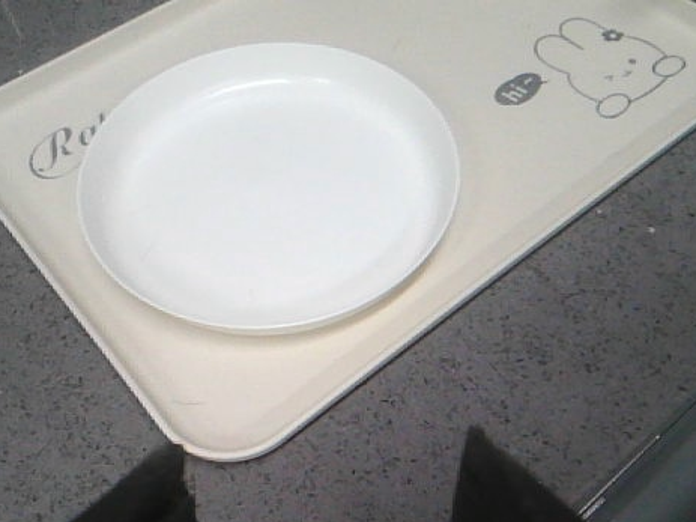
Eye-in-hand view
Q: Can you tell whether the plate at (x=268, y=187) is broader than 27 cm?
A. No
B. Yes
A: A.
